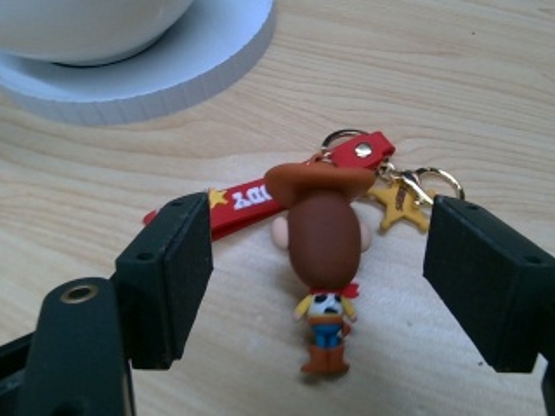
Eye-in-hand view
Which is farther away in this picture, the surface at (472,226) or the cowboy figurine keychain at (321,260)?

The cowboy figurine keychain at (321,260).

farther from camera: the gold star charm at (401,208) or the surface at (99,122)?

The surface at (99,122).

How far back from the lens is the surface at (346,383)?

~12.3 centimeters.

